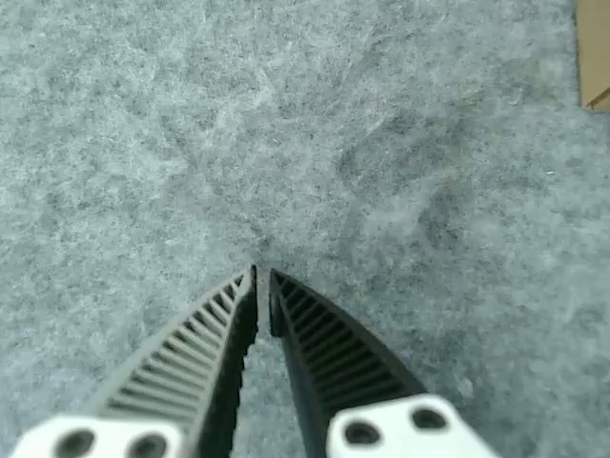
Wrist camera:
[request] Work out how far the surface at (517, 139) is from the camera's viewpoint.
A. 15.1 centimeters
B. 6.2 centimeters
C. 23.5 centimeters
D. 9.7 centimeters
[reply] A
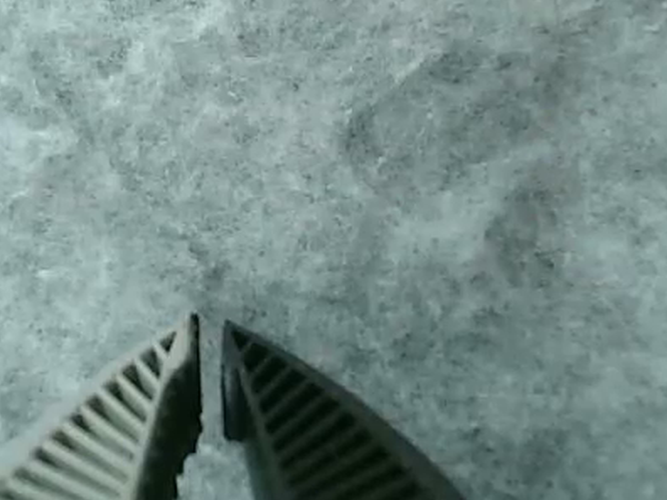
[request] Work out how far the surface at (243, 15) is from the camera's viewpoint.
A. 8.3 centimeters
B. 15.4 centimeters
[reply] B
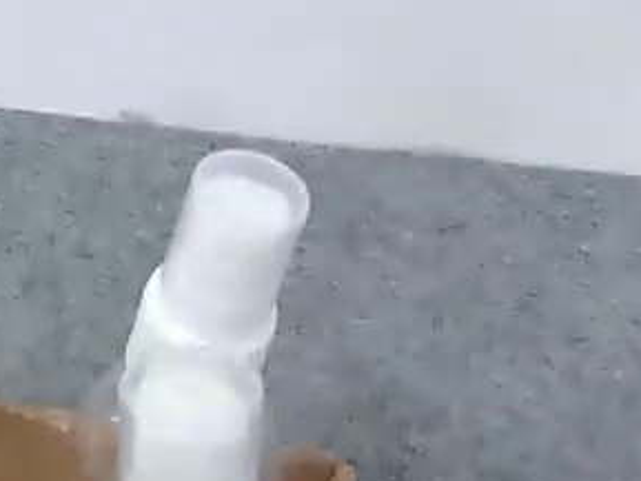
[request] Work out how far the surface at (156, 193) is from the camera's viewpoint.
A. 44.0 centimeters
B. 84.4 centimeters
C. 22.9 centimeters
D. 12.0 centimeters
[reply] A
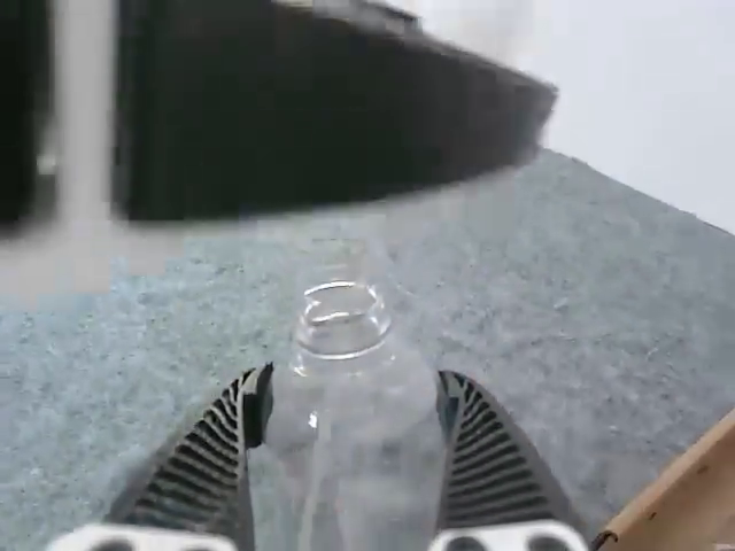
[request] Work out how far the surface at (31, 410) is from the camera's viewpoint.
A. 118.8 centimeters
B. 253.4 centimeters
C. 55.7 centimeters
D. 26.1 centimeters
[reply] D
